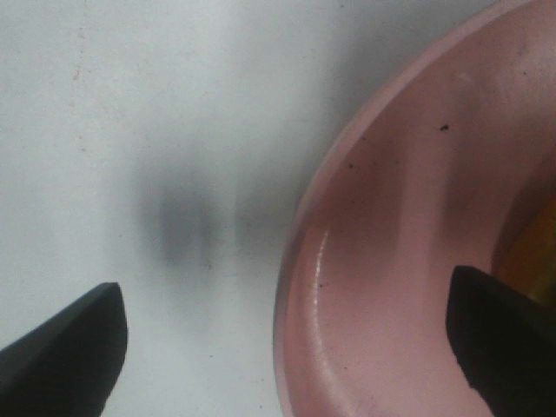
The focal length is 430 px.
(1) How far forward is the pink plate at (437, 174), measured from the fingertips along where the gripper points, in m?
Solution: 0.028 metres
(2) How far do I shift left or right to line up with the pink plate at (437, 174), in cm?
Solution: 5.0 centimetres to the right
